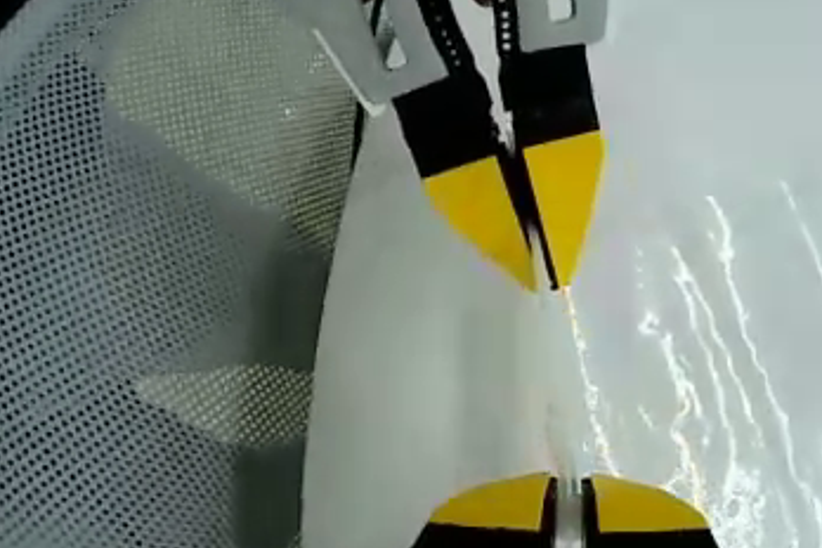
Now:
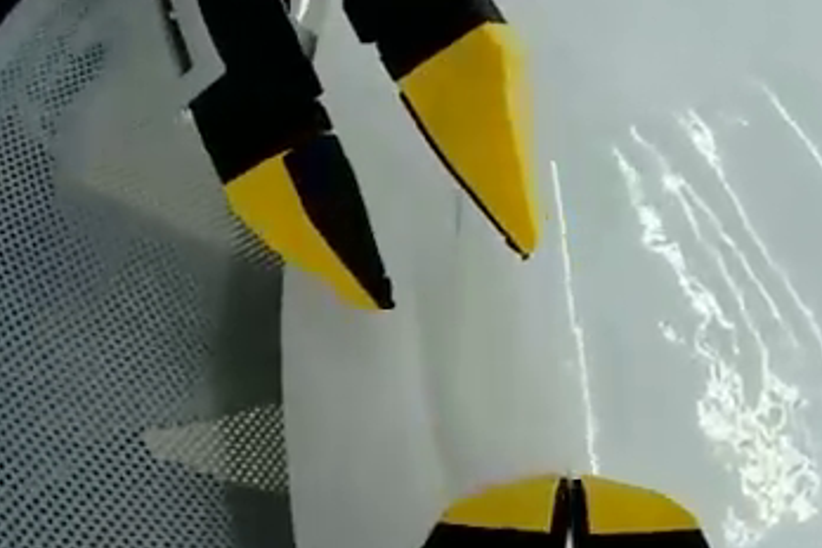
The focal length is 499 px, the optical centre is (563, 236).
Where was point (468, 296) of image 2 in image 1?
[472, 344]
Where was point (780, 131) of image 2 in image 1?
[795, 235]
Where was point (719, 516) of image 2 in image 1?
out of view
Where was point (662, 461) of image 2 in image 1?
hidden
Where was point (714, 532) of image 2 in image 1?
out of view
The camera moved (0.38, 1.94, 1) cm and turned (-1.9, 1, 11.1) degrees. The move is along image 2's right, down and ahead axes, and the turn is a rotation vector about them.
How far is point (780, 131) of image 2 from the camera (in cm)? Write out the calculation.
Match in image 1: (795, 235)
Lens distortion: too large to triangulate
Depth ≈ 20.5 cm
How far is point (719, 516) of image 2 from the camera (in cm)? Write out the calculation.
Match in image 1: out of view, so can't triangulate
Depth ≈ 13.1 cm
